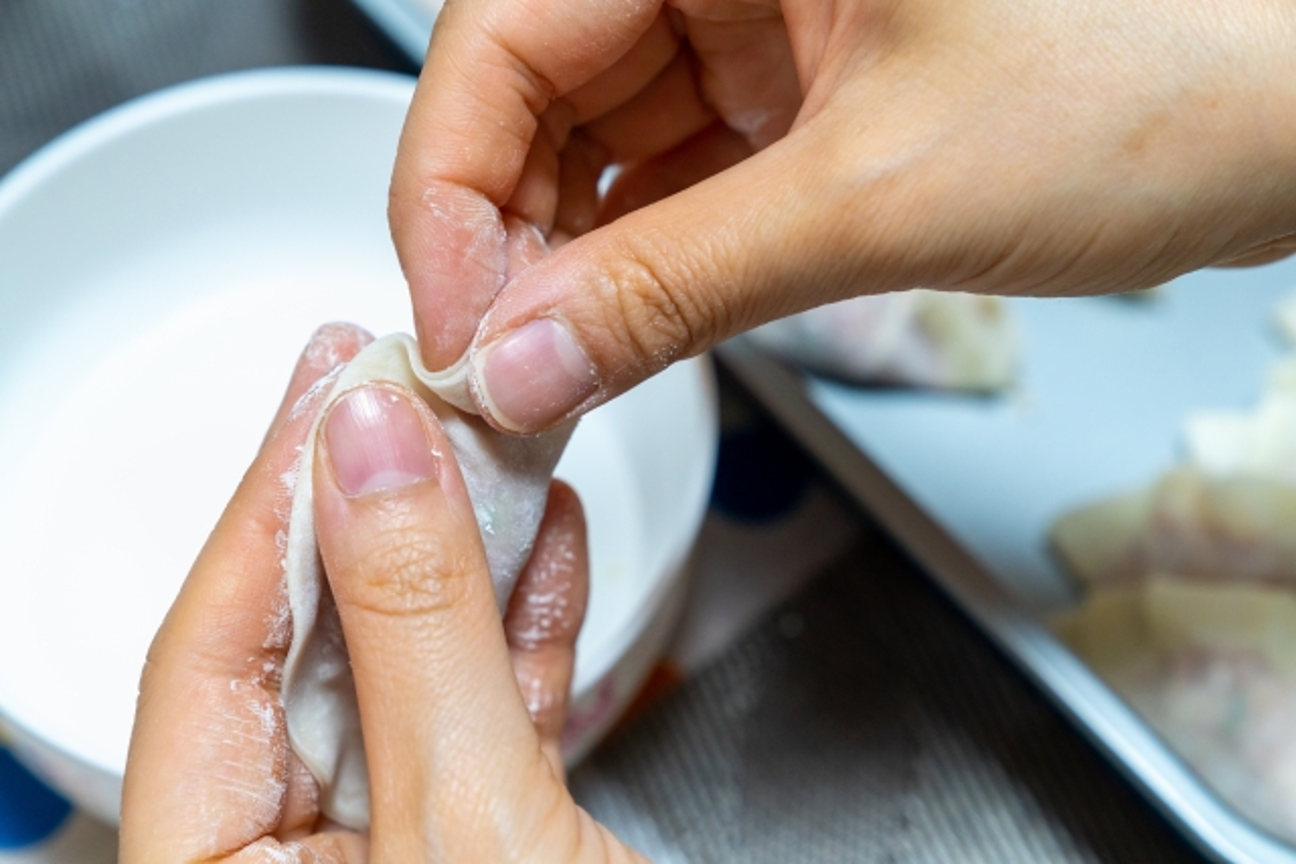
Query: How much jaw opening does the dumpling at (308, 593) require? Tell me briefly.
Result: The breadth of the dumpling at (308, 593) is about 3.5 centimeters.
